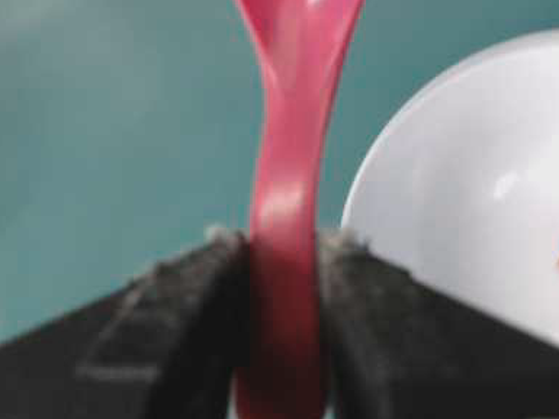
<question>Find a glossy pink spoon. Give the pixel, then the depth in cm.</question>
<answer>(295,147), 15.0 cm</answer>
